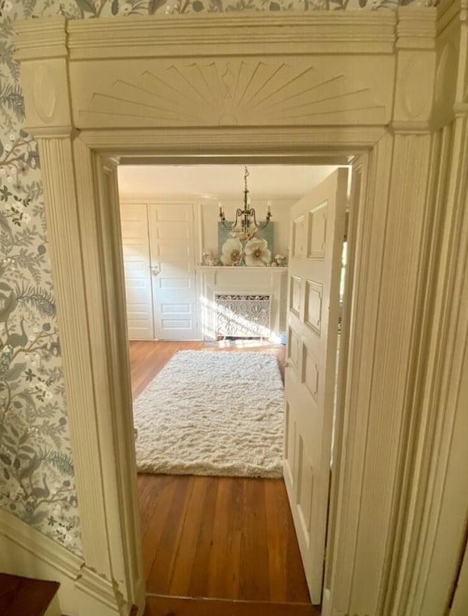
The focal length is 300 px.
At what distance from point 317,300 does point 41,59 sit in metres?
1.21

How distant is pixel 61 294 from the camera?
0.97 meters

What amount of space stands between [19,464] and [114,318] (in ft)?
2.17

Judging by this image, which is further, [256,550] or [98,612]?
[256,550]

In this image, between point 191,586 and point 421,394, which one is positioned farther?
point 191,586

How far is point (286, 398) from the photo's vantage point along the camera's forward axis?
6.41 feet

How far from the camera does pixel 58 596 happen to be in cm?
122

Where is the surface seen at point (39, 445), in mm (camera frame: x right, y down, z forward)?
(-697, 494, 1102)

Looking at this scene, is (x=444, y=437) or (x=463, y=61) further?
(x=444, y=437)

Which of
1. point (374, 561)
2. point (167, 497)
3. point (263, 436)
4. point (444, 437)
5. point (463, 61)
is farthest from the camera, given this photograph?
point (263, 436)

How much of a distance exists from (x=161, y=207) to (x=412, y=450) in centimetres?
509

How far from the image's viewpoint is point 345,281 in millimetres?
1005

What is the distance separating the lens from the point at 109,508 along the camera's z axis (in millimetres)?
1108

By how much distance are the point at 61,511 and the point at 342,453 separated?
3.48 feet

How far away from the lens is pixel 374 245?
2.89ft

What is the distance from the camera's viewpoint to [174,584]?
1.48 metres

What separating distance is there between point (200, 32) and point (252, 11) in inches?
5.8

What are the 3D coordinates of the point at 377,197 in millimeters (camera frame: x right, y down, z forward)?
(414, -319, 854)

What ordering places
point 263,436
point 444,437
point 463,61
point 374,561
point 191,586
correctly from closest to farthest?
point 463,61, point 444,437, point 374,561, point 191,586, point 263,436

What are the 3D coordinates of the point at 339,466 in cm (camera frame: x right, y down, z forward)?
(38, 56, 107)

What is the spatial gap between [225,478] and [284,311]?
3453mm

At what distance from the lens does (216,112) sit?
849 mm

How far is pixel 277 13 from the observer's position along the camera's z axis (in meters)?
0.78
